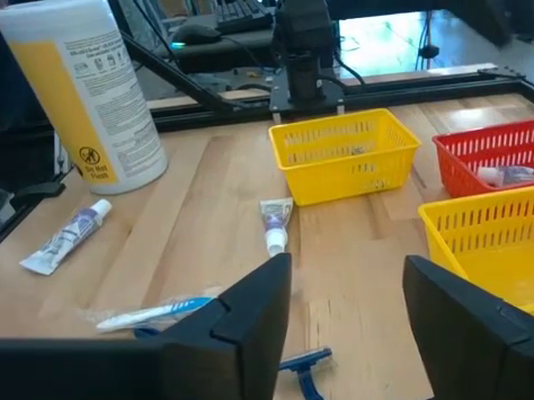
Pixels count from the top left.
<question>Relative to the gripper in the camera image, which side does the white tube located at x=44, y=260 leave unoccupied, left or right? Return JSON.</question>
<answer>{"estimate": "right"}</answer>
<question>Suppose the photo fades out column by column, beginning on the right. Is the white tube gone before the middle of the picture? Return JSON.</question>
<answer>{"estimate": "no"}</answer>
